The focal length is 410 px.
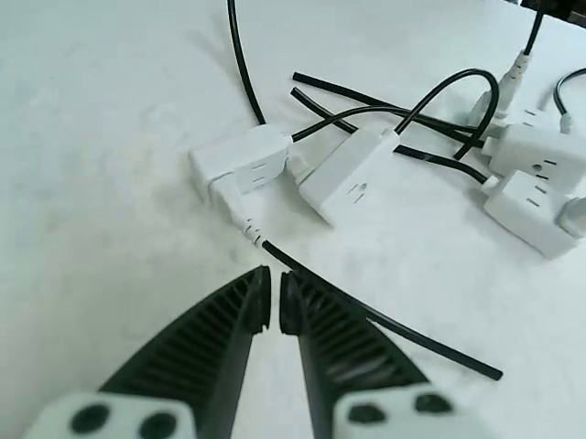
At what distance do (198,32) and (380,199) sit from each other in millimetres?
176

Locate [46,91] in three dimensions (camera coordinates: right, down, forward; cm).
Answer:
(-15.2, -7.6, 24.5)

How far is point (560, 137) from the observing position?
232mm

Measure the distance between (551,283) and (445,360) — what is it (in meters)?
0.079

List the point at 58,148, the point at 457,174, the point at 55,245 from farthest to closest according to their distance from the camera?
the point at 457,174 → the point at 58,148 → the point at 55,245

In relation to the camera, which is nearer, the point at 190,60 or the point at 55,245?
the point at 55,245

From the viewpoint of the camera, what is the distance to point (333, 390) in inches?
3.25

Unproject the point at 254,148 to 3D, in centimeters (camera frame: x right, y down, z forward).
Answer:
(-2.6, -3.7, 21.5)

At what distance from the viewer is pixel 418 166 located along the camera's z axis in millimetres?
254

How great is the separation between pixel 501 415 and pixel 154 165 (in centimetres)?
21.2

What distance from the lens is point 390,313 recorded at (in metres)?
0.203

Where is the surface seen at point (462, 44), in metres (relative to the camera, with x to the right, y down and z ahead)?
(0.124, -0.137, 0.323)

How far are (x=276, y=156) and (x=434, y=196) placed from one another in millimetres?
96

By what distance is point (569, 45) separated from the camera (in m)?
0.341

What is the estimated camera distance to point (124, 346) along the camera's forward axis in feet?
0.589

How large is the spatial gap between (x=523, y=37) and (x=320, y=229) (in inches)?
10.11

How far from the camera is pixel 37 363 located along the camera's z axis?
0.564 ft

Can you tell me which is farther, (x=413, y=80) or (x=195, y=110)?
(x=413, y=80)

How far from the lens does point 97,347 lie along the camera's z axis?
0.178 m

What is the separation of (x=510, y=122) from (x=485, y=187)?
0.044m

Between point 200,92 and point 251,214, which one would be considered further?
point 200,92

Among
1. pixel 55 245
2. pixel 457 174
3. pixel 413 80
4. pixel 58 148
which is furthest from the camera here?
pixel 413 80

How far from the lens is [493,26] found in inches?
13.42
